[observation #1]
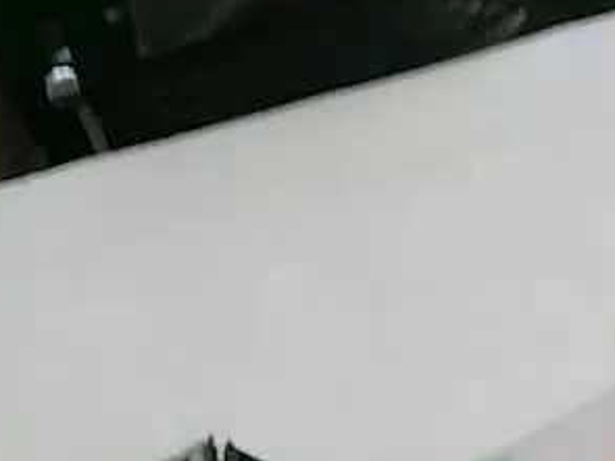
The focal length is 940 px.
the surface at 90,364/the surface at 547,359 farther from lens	The surface at 90,364.
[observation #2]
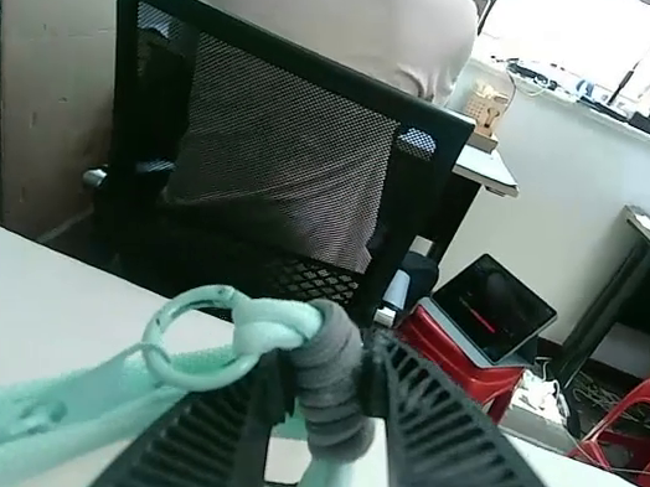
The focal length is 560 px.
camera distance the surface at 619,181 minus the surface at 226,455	190.0 cm.
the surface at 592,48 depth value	189.9 cm.
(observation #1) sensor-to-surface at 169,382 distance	29.8 cm.
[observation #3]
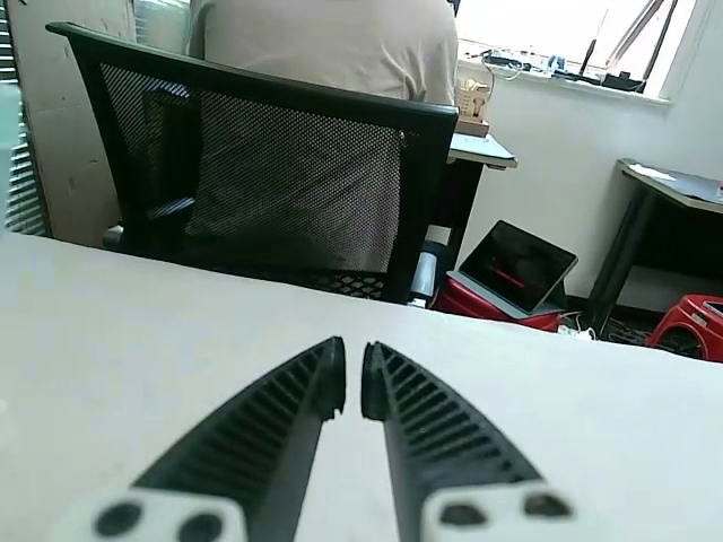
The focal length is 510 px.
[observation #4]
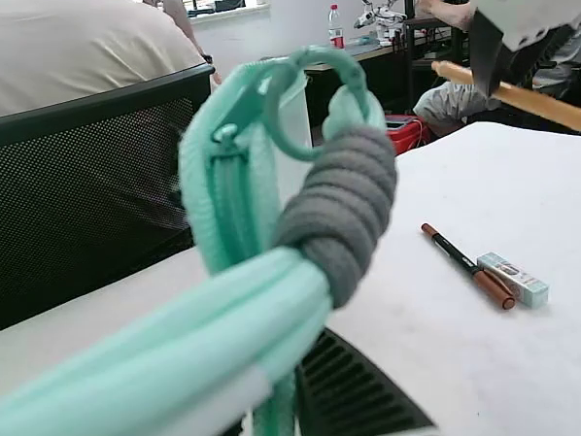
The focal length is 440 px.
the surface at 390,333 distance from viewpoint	28.1 cm.
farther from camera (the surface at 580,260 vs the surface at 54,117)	The surface at 54,117.
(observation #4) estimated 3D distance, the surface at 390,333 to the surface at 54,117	41.6 cm.
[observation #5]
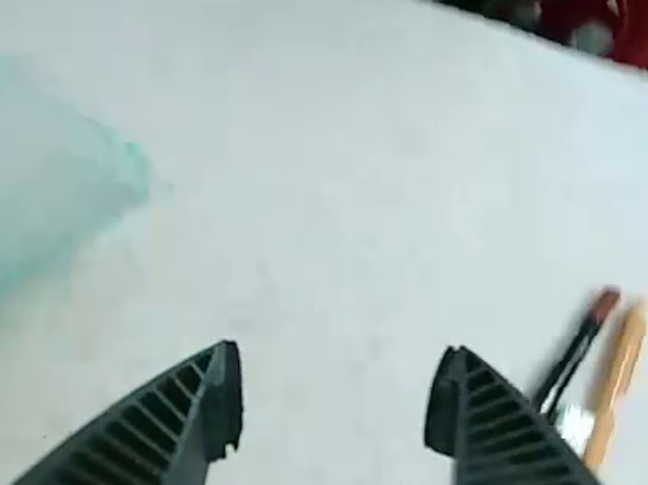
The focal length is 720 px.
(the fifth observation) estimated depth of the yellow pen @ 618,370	34.3 cm.
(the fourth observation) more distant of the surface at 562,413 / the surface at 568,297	The surface at 568,297.
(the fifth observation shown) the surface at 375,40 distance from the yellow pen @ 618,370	21.9 cm.
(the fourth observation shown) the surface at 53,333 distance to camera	36.7 cm.
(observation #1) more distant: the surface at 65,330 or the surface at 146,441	The surface at 65,330.
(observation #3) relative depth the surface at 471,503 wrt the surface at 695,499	-25.7 cm.
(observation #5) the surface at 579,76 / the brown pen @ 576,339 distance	17.1 cm.
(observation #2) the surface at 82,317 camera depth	44.9 cm.
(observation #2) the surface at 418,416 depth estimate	9.7 cm.
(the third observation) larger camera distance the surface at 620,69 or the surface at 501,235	The surface at 620,69.
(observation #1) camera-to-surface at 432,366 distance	27.6 cm.
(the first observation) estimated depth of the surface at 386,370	28.0 cm.
